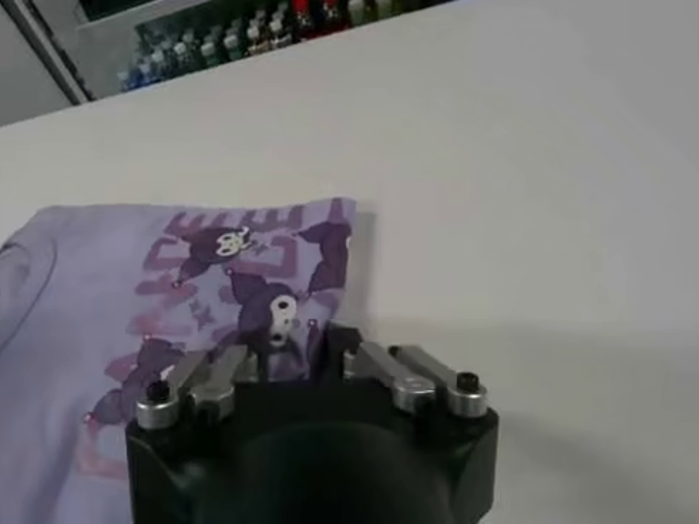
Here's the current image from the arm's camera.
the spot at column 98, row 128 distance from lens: 49.5 cm
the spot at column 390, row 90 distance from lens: 41.5 cm
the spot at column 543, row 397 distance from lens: 19.9 cm
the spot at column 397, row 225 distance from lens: 29.3 cm
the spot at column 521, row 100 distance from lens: 36.1 cm
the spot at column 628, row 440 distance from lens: 18.2 cm
